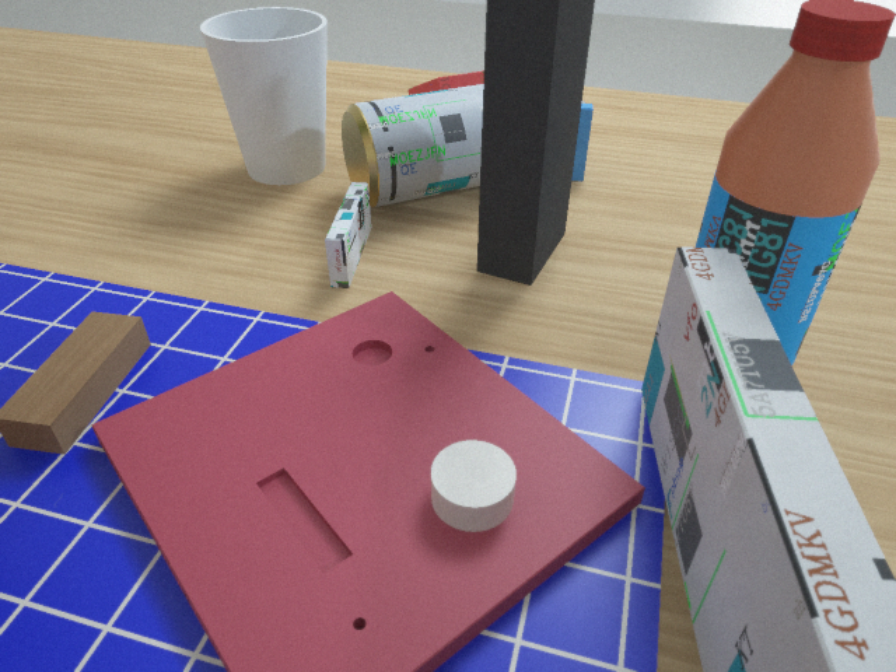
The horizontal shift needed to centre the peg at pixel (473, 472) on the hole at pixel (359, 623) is 63 mm.
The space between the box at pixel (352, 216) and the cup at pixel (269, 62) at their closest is 73 mm.
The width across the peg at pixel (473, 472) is 31 mm.
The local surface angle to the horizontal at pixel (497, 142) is 90 deg.
